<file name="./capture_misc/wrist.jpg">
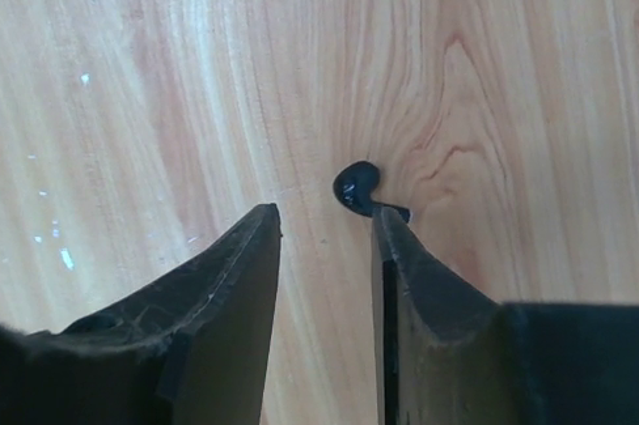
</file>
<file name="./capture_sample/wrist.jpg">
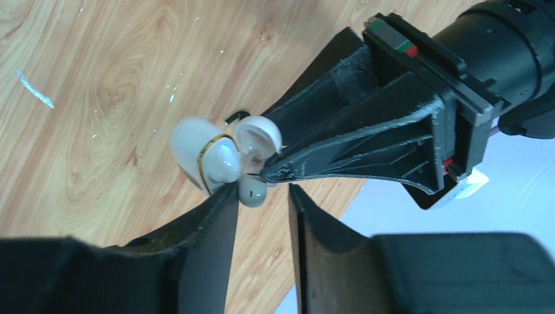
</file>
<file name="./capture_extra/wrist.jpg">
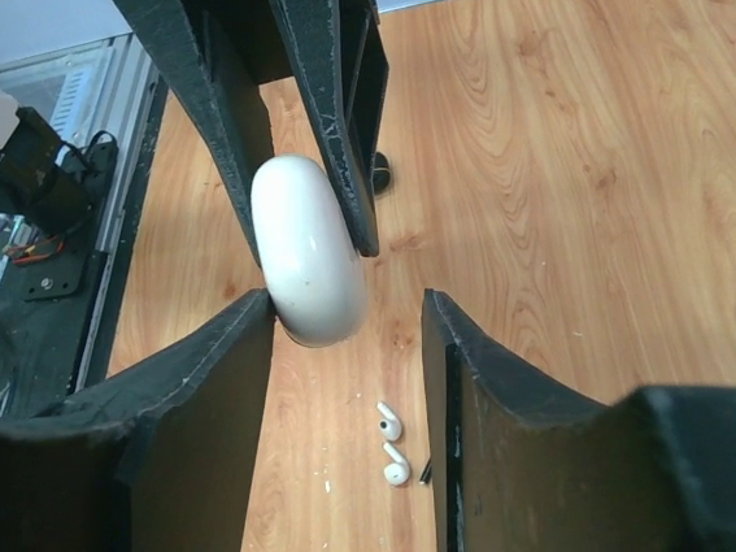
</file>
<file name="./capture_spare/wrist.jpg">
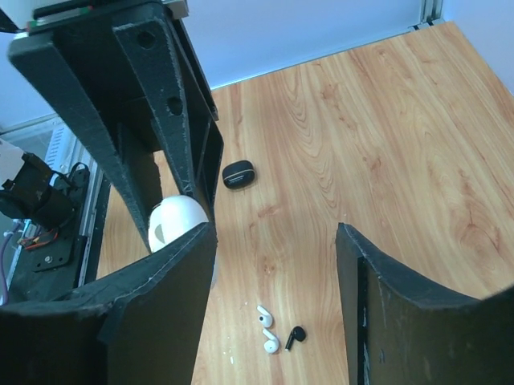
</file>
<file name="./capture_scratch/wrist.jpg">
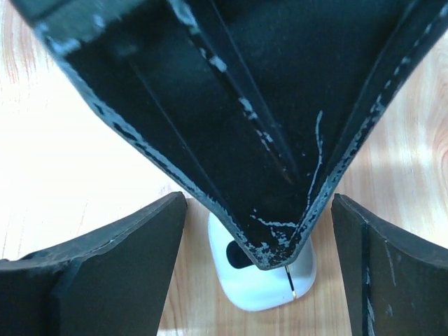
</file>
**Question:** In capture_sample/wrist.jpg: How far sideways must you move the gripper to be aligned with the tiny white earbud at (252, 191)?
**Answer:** Left by 0.5 cm

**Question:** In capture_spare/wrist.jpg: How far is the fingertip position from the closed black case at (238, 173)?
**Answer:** Around 41.4 cm

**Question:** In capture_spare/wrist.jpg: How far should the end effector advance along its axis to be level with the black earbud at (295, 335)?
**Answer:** Around 5.0 cm

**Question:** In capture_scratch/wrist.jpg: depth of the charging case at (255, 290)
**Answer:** Around 12.7 cm

